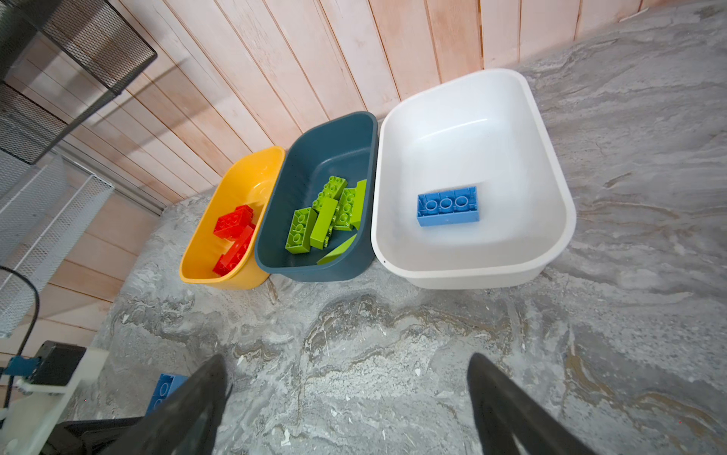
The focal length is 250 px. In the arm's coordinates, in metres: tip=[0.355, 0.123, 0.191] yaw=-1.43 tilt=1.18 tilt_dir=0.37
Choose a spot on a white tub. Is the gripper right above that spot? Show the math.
White tub: pixel (471, 118)
Where the gripper would land: (448, 407)
Offset right in the image ~ 0.105 m
Offset up in the image ~ 0.305 m
Image right, in the arm's axes = (cos(yaw), sin(yaw)) = (cos(-1.43), sin(-1.43)) = (0.140, -0.990)
Image up, in the arm's axes = (-sin(yaw), cos(yaw)) = (0.990, 0.140)
Move = offset right * image right + offset up * image up = 0.105 * (0.140, -0.990) + 0.305 * (0.990, 0.140) = (0.317, -0.061) m
Goal = tip + move = (0.355, 0.123) + (0.317, -0.061) = (0.672, 0.062) m
Length of the move = sqrt(0.317**2 + (-0.061)**2) = 0.323 m
Lined up (within 0.02 m)? 0.323 >= 0.02, so no
